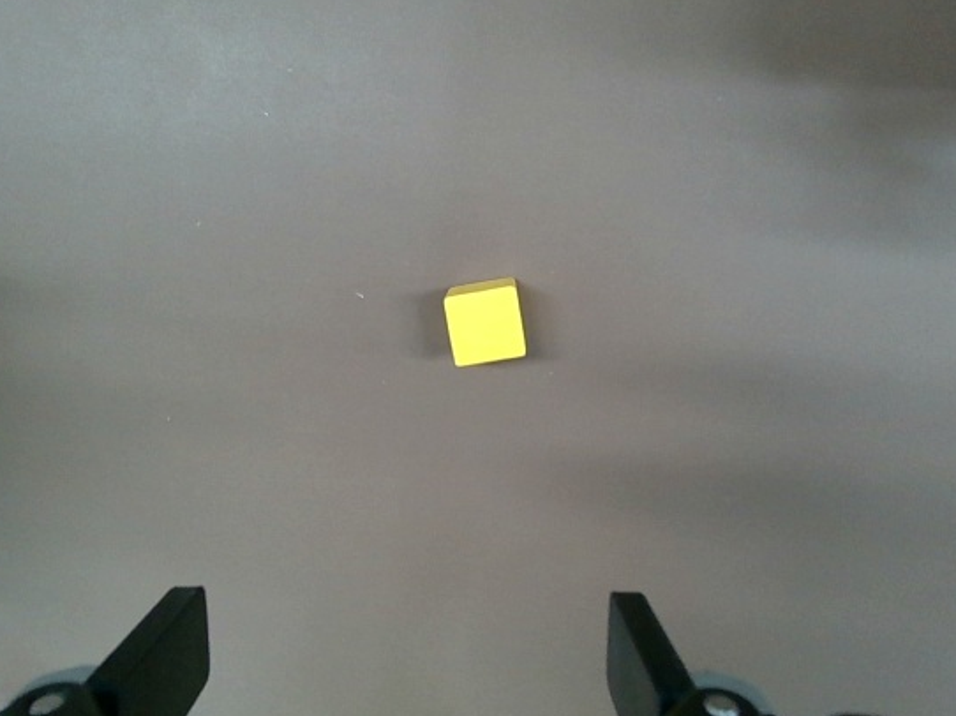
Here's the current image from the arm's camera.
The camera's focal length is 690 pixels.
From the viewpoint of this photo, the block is 45.6 cm away.
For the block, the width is 4.8 cm.
